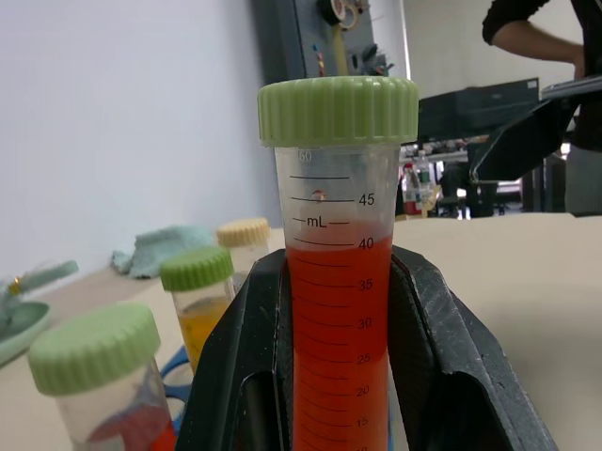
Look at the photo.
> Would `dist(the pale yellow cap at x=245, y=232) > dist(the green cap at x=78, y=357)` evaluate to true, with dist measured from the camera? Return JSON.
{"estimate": "yes"}
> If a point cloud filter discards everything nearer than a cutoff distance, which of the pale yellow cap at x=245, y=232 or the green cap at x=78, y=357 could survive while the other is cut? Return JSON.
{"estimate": "the pale yellow cap"}
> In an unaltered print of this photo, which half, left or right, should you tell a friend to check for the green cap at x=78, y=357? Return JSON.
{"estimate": "left"}
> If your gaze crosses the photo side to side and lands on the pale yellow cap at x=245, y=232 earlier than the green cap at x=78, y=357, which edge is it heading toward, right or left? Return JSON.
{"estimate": "left"}
